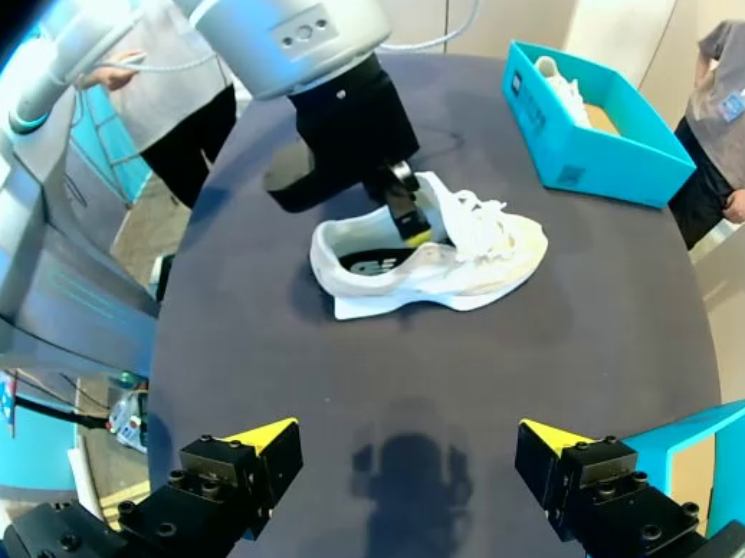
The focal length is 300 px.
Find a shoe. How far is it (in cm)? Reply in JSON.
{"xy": [481, 255], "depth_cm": 31.2}
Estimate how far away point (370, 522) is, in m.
0.289
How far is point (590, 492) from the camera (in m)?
0.060
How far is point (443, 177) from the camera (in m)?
0.450
